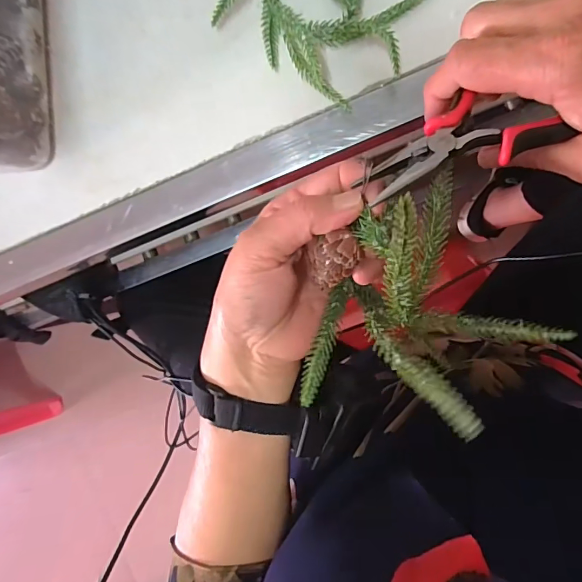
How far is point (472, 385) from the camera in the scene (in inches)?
11.04

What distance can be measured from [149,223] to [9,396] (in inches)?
44.80

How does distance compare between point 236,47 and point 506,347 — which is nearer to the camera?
point 236,47

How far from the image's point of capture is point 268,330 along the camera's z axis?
22.4 centimetres

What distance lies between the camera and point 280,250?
0.664 ft

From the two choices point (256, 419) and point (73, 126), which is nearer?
point (256, 419)

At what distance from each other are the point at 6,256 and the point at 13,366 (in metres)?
1.013

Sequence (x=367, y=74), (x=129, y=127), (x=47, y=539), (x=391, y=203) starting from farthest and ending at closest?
(x=47, y=539), (x=129, y=127), (x=367, y=74), (x=391, y=203)

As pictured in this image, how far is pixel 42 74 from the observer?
31.4 cm

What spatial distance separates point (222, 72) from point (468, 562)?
1.058ft

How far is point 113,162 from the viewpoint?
1.041 ft

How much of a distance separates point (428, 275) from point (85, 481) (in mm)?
1429

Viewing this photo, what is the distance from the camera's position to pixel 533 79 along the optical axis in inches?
6.52

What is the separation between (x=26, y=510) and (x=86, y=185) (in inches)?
53.13

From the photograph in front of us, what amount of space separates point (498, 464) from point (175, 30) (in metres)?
0.344

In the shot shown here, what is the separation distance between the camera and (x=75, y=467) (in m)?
1.307

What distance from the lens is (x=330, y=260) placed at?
0.644 feet

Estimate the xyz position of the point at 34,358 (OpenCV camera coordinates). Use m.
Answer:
(-0.687, 0.178, 1.233)

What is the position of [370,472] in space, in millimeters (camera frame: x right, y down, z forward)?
(49, 109, 256)

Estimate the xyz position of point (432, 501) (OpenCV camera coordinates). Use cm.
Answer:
(7.5, 11.0, 22.0)

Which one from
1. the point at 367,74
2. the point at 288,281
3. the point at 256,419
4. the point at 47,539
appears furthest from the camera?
the point at 47,539

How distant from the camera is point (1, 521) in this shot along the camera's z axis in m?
1.321

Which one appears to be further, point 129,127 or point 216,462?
point 129,127
